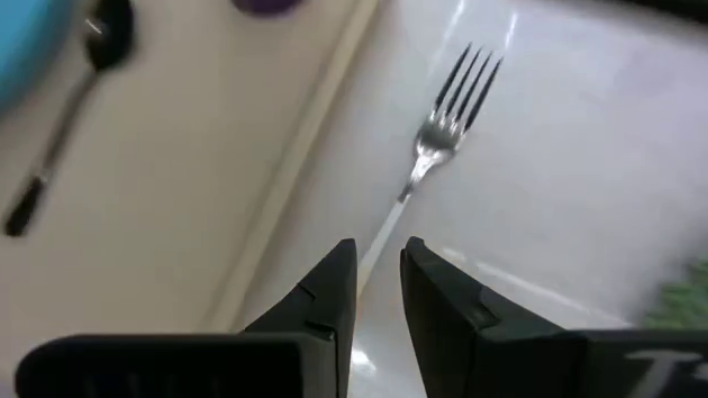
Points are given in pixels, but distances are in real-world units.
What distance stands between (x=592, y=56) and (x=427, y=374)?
238mm

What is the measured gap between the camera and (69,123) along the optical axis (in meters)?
0.25

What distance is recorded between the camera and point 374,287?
21.2 centimetres

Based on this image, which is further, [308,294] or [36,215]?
[36,215]

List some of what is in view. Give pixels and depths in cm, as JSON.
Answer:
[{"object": "fork", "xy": [443, 121], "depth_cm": 22.9}]

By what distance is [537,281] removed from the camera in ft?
0.68

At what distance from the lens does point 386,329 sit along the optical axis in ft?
0.68

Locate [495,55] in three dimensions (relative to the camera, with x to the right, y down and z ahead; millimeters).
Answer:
(91, -93, 236)

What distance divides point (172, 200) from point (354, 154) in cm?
12.1

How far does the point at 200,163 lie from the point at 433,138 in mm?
151

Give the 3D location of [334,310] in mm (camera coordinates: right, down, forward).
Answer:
(-3, 20, 65)

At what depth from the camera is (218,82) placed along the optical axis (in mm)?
251

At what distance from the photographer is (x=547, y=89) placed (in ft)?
0.75

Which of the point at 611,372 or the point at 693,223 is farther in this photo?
the point at 693,223

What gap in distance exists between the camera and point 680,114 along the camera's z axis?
8.54 inches

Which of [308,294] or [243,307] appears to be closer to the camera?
[308,294]

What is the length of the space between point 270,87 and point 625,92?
225 mm

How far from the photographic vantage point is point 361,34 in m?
0.25
